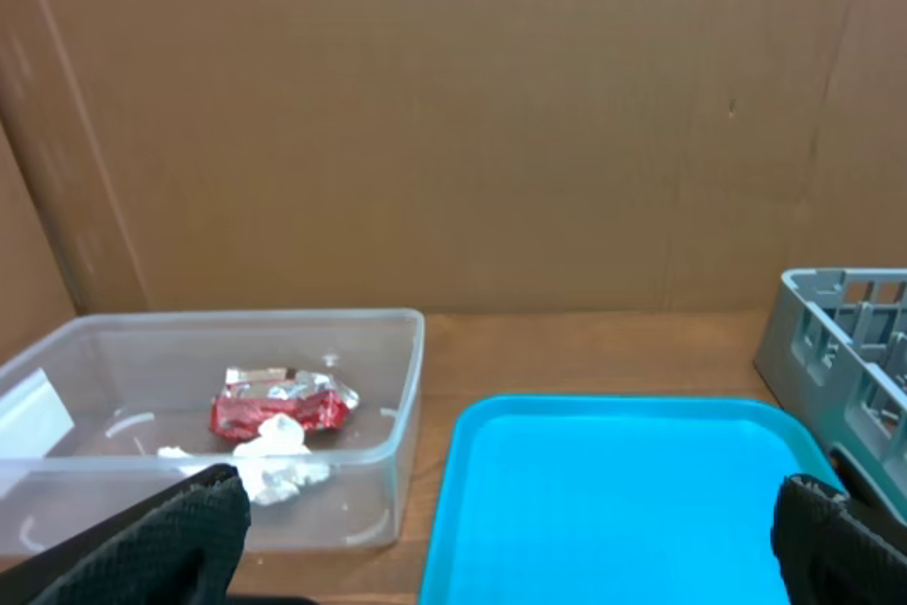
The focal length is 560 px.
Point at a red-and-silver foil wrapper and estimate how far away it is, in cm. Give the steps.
Location: (265, 392)
Edges: (212, 404), (357, 404)
Span in pixels = 357 − 212 = 145 px
True span ≈ 11.8 cm
Depth = focal length × true span ÷ span in pixels = 560 × 11.8 ÷ 145 = 45.6 cm
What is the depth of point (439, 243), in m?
0.660
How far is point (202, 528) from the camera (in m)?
0.082
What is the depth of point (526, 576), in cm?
36.7
